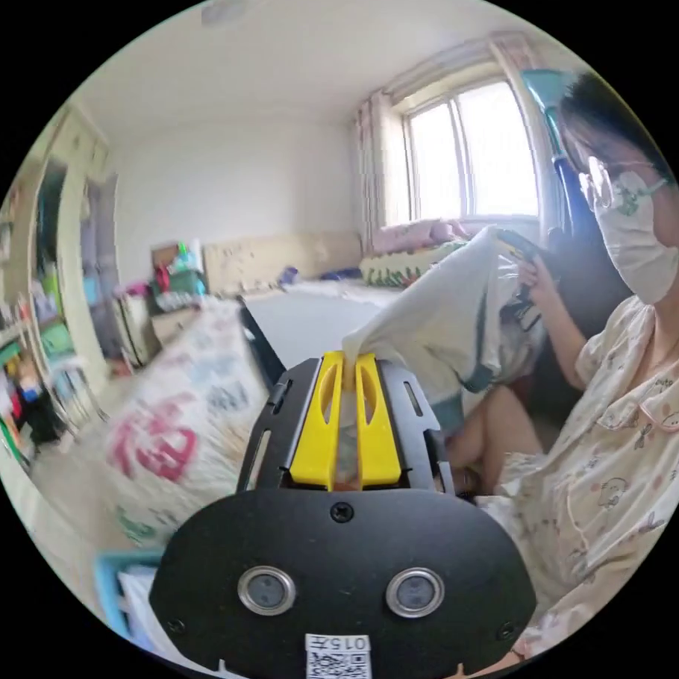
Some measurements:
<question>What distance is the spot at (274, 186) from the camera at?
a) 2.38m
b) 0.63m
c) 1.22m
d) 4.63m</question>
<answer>a) 2.38m</answer>
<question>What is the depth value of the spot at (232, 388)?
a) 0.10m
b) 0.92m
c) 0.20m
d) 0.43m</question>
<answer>d) 0.43m</answer>
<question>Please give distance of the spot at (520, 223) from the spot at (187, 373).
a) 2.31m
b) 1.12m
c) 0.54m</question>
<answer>a) 2.31m</answer>
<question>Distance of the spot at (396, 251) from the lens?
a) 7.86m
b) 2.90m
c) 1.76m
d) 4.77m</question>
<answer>c) 1.76m</answer>
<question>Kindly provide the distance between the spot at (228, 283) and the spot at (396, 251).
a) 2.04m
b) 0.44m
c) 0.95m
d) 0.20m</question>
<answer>a) 2.04m</answer>
